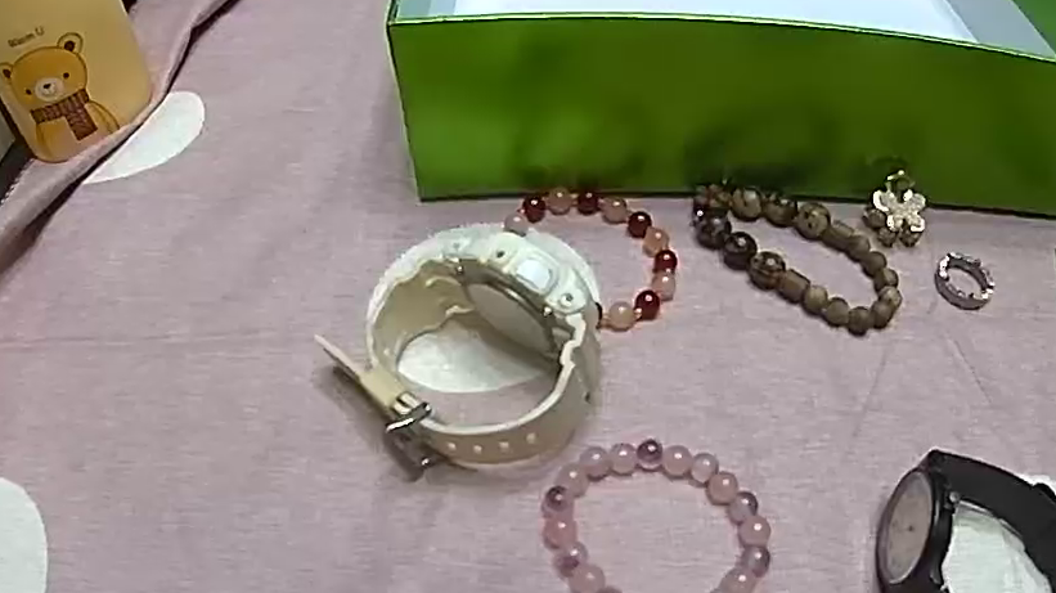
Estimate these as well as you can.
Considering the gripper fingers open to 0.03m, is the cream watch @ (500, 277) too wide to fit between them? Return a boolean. true
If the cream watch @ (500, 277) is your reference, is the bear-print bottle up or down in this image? up
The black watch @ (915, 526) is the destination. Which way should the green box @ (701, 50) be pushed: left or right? right
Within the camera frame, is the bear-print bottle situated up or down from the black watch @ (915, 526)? up
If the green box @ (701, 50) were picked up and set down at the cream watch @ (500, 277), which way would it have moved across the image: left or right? left
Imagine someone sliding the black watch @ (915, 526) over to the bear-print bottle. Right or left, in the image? left
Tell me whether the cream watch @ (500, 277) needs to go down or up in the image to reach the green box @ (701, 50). up
